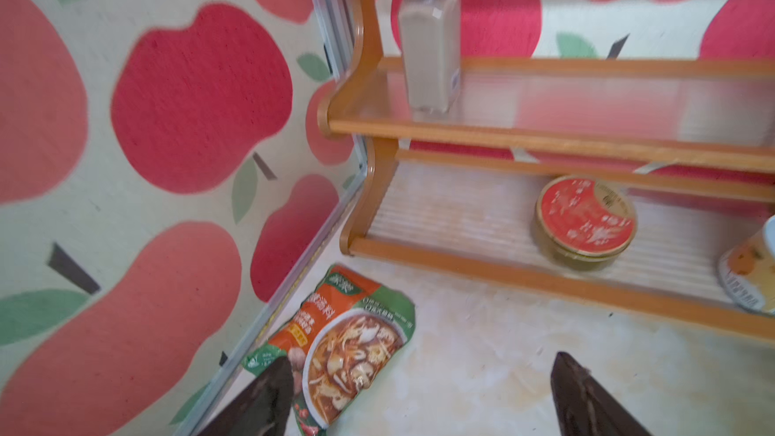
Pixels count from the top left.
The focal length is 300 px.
Query: How far is the soup packet at (349, 334) in front of your fingers, counting only the direction they point? I need it in metres. Round it. Use a full sentence.
Result: The along-axis distance from the fingertips to the soup packet at (349, 334) works out to 0.14 meters.
Query: How far is the red-topped tin at (587, 218) in front of your fingers, counting only the direction they point? I need it in metres. Round it. Use a full sentence.
Result: The along-axis distance from the fingertips to the red-topped tin at (587, 218) works out to 0.21 meters.
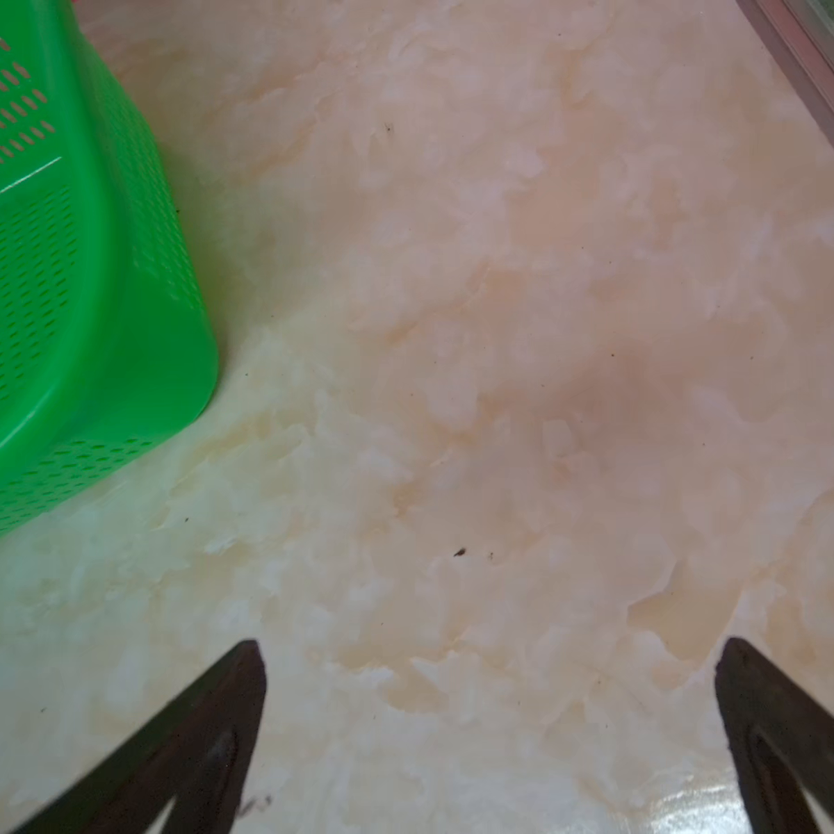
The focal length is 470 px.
Query: How far is the green basket at (32, 432) in front of your fingers, counting only the direction they point? I need it in metres. Round it. Use a full sentence.
Result: The along-axis distance from the fingertips to the green basket at (32, 432) works out to 0.06 meters.
